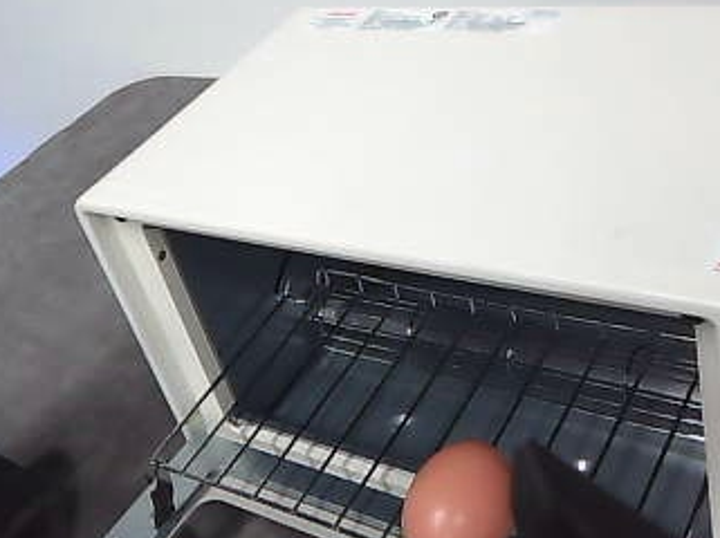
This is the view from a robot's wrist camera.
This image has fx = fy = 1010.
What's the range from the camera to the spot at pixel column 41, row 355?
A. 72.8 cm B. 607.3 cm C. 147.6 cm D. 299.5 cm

A.

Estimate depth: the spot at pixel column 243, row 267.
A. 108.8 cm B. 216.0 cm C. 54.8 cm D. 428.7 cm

C.

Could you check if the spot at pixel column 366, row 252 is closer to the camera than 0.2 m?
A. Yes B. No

B.

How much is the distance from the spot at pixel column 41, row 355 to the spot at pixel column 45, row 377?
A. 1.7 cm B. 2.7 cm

B.

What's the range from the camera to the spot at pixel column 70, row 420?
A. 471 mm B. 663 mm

B.

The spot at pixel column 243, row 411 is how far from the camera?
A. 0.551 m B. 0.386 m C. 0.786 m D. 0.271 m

A.

